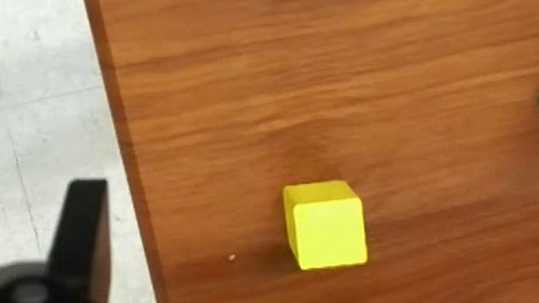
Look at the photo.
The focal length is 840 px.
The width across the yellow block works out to 33 mm.
